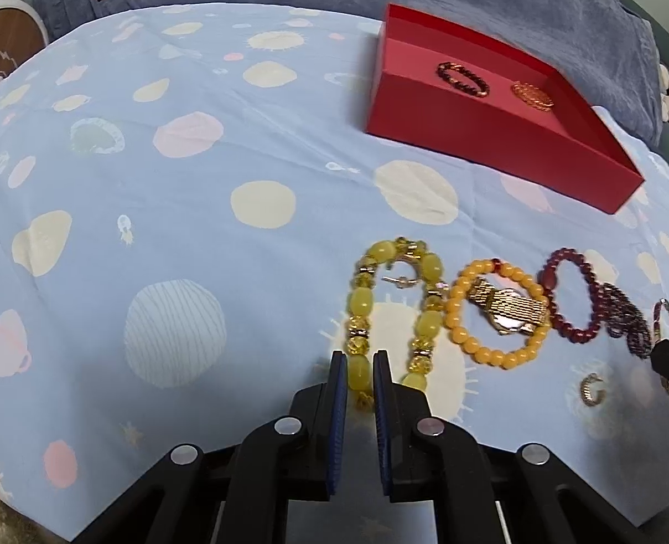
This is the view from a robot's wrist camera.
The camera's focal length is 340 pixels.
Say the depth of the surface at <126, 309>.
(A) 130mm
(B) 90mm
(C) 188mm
(A)

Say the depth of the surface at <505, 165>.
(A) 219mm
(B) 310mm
(A)

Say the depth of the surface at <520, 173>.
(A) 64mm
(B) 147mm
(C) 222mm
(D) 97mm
(C)

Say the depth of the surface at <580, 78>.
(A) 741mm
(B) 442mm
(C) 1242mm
(A)

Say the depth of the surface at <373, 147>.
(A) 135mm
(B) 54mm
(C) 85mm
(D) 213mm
(D)

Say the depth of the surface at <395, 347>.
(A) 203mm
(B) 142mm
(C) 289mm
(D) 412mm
(B)

